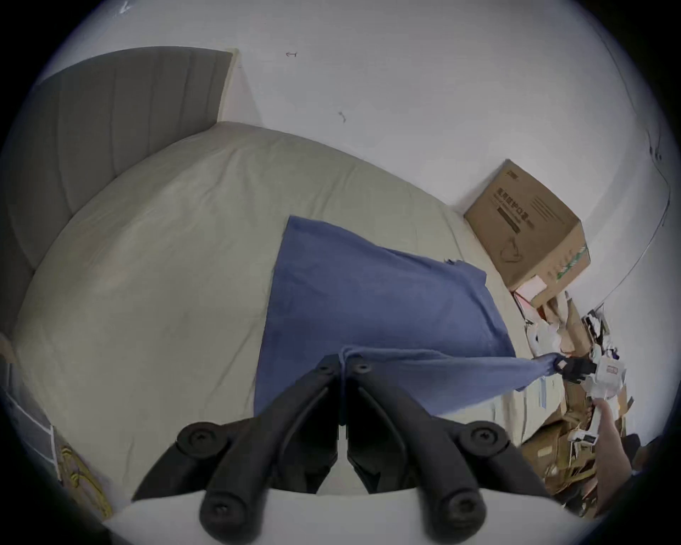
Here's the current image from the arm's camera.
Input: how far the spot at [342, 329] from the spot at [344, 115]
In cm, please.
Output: approx 92 cm
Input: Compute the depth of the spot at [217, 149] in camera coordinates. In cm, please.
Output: The camera is 48 cm from the spot at [217, 149].
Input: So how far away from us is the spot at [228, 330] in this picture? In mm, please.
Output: It's roughly 217 mm from the lens.
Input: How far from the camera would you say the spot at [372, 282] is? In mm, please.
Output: I'd estimate 368 mm.
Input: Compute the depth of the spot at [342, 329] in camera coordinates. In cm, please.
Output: It's 28 cm away.
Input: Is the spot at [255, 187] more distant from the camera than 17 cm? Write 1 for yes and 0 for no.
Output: 1
